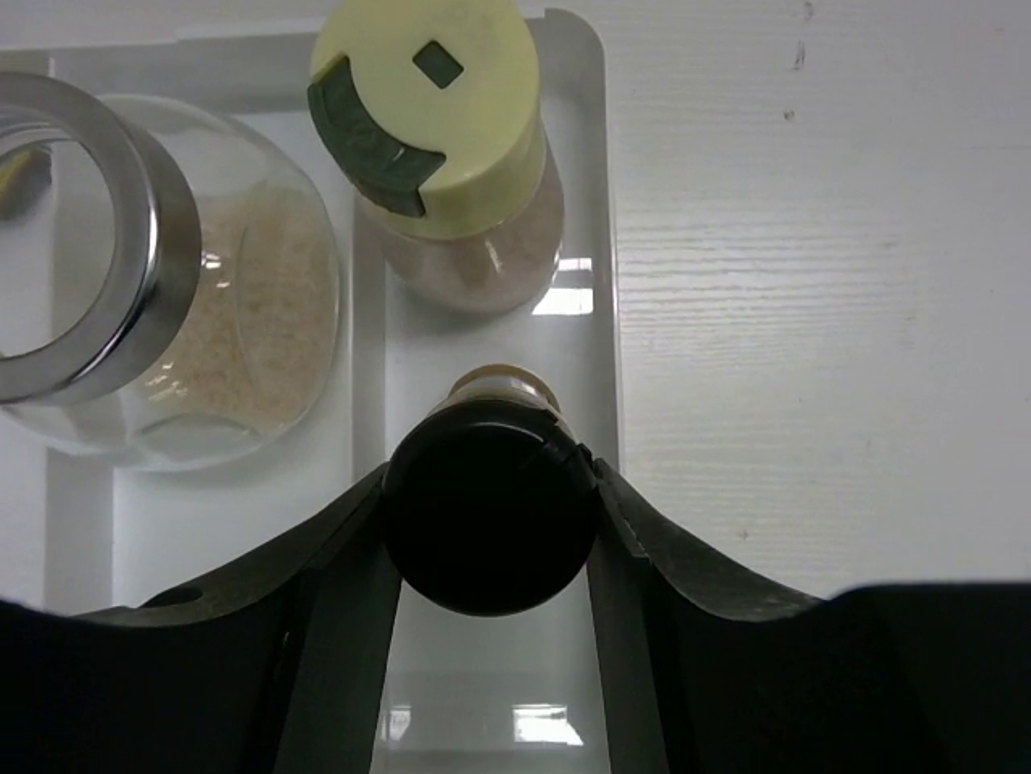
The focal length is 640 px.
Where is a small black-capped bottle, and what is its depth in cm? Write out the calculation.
Position in the image: (484, 524)
Opposite edges: (414, 588), (566, 426)
Apparent size = sqrt((566 - 414)**2 + (588 - 426)**2) = 222 px
Physical size ~ 4.3 cm
Depth = focal length * physical size / apparent size = 640 * 4.3 / 222 = 12.4 cm
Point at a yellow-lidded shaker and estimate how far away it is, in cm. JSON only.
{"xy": [435, 145], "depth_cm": 12.4}
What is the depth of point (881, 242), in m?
0.229
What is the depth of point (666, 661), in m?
0.066
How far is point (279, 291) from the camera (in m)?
0.174
